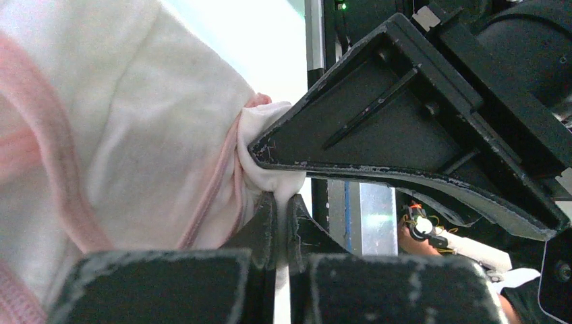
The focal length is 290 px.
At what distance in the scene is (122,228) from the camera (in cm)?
9.2

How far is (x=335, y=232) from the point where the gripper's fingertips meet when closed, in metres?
0.16

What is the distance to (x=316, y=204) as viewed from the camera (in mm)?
265

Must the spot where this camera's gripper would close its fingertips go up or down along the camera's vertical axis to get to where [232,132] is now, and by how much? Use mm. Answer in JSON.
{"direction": "up", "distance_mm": 33}

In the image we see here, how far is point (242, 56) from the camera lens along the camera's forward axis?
0.535 ft

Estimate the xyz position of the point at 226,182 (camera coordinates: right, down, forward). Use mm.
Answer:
(-28, 9, 133)

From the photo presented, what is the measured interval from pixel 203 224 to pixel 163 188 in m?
0.03

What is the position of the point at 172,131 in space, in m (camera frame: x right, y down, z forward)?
(-0.042, -0.011, 0.106)

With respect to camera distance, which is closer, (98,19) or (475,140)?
(98,19)

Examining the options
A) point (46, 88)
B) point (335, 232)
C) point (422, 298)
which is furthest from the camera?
point (335, 232)

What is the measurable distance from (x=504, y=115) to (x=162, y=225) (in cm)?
13.5

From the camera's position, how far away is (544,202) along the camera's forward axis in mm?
101

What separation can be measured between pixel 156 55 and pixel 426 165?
4.45 inches

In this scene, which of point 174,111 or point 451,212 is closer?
point 174,111

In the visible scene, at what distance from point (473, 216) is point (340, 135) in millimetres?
87

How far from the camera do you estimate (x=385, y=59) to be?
122 mm

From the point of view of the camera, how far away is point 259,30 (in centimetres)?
18.2

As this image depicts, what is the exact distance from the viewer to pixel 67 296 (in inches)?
1.25

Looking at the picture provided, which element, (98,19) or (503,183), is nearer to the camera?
(98,19)

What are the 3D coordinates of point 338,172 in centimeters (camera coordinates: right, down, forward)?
(2.3, 0.4, 12.9)

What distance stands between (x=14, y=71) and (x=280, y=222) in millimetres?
85

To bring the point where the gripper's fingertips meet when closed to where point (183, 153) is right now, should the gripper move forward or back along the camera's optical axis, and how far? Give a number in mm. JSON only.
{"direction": "back", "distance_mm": 39}

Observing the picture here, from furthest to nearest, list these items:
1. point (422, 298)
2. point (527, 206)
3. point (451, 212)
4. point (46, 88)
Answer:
point (451, 212) > point (527, 206) > point (46, 88) > point (422, 298)

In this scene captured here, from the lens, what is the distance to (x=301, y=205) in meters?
0.12

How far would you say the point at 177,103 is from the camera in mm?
109

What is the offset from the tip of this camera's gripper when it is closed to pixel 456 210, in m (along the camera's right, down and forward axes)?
(0.091, 0.006, 0.004)

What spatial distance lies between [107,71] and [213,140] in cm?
4.8
